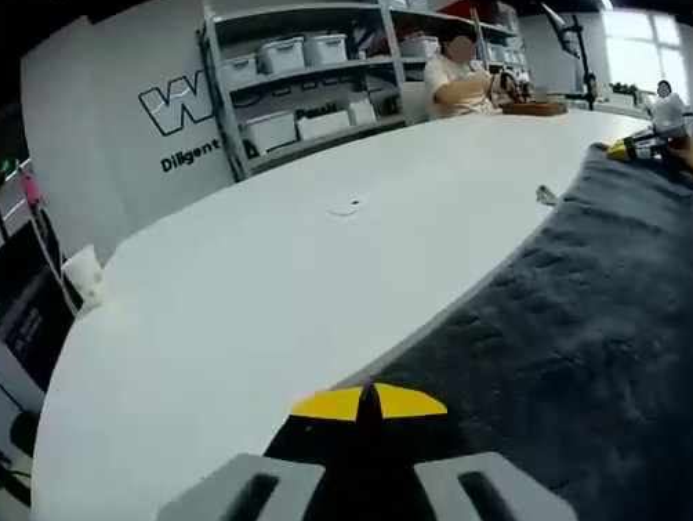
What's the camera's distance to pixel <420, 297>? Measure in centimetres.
19.1 cm
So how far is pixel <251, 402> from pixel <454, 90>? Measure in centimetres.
153.8 cm
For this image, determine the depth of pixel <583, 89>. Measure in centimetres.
125.3 cm
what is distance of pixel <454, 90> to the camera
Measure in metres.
1.214 m
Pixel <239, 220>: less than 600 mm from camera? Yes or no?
Yes
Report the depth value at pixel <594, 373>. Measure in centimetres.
9.5 cm
